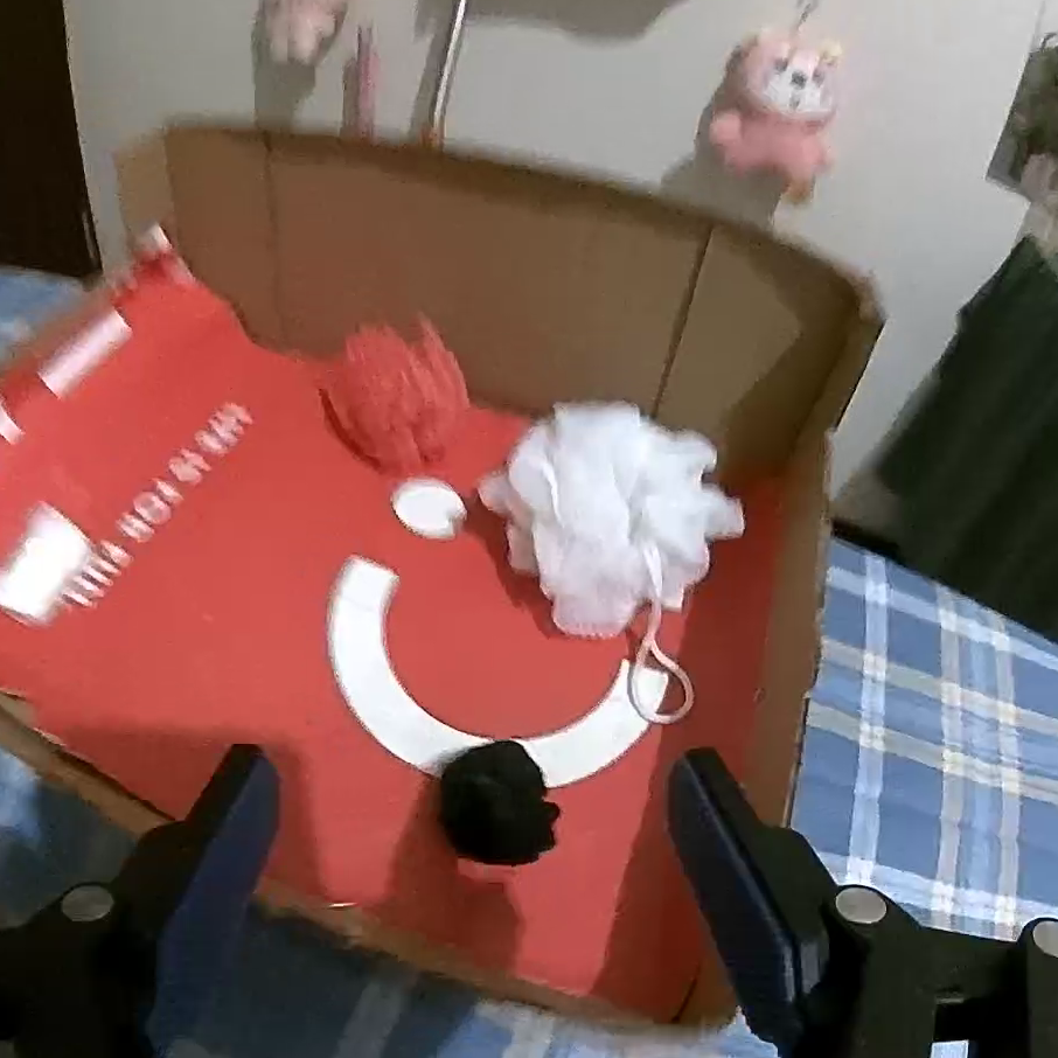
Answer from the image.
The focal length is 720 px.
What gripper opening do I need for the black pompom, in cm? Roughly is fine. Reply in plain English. Width-wise, the black pompom comes in at 4cm.
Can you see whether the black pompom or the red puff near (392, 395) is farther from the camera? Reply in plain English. Seen from the camera, of the black pompom and the red puff near (392, 395) the further one is the red puff.
